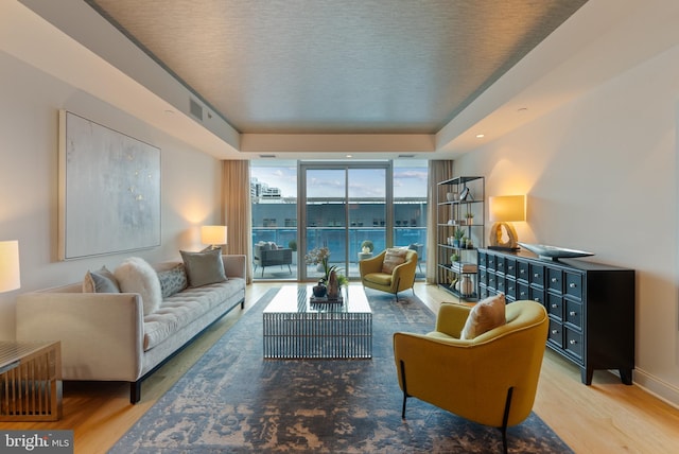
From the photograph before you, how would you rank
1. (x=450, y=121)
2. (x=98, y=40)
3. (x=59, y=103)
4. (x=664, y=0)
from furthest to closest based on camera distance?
(x=450, y=121)
(x=59, y=103)
(x=98, y=40)
(x=664, y=0)

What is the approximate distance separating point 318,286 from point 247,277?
10.8 ft

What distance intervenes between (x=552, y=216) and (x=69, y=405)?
4.70 meters

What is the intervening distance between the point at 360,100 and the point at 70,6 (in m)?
2.76

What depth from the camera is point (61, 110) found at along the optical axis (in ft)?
8.93

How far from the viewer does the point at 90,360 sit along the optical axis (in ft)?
7.48

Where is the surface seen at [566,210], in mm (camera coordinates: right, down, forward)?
(2378, -173, 3320)

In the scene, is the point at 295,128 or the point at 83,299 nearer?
the point at 83,299

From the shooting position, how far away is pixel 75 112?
2.87 m

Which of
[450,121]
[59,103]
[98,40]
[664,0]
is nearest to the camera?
[664,0]

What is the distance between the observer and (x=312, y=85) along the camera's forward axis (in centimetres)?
348

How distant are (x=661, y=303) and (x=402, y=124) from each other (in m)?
3.70

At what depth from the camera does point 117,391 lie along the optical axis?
2445 mm

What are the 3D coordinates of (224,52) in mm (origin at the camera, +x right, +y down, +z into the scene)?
(-1022, -1549, 2807)

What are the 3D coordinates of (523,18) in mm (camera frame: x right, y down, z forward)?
(1366, -1548, 2348)

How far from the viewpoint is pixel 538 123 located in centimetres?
376

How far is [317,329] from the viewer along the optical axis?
3080 mm

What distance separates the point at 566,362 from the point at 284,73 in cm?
391

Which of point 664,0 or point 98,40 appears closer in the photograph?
point 664,0

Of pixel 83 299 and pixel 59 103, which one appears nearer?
pixel 83 299

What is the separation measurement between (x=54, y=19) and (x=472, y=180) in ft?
17.8

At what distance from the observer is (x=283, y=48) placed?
272 centimetres

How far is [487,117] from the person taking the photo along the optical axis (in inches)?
147
